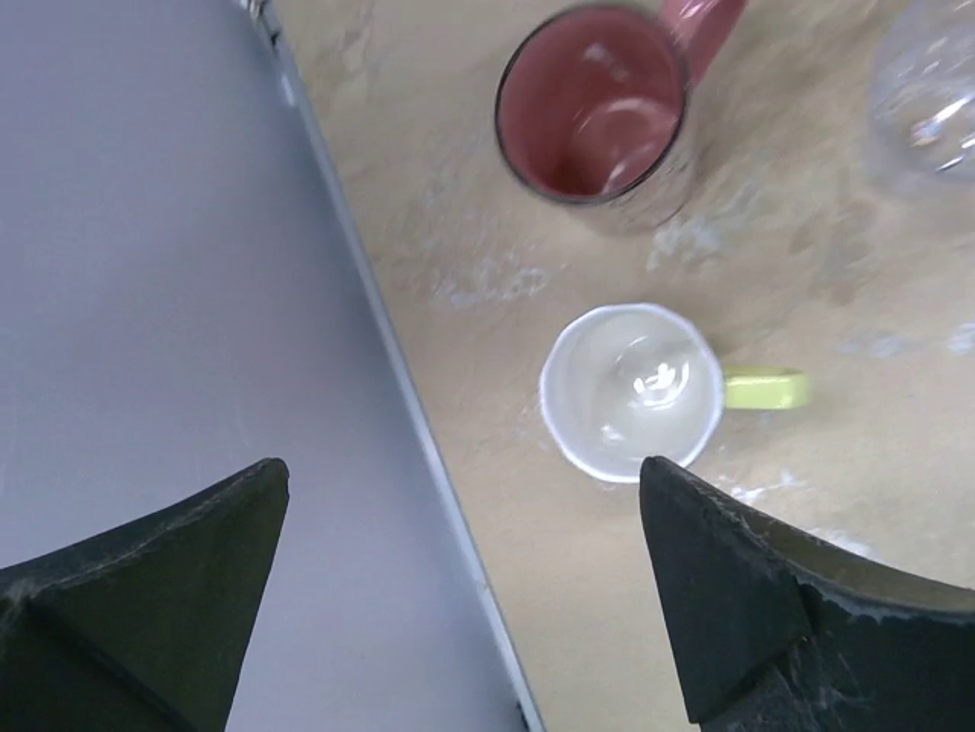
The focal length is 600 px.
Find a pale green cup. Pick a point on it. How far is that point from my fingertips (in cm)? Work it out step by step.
Where the fingertips would meet: at (462, 471), depth: about 14.8 cm
Pale green cup: at (632, 392), depth: about 38.3 cm
Forward = object depth - fingertip depth = 38.3 - 14.8 = 23.5 cm
Right of the fingertips: about 9.7 cm
Down from the fingertips: about -1.1 cm
Total distance = sqrt(forward^2 + right^2 + down^2) = sqrt(23.5^2 + 9.7^2 + (-1.1)^2) = 25.4 cm
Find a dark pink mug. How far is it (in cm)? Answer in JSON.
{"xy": [591, 104], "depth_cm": 35.0}
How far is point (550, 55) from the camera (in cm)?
27.5
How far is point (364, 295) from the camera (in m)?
0.454
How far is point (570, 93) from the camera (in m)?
0.321
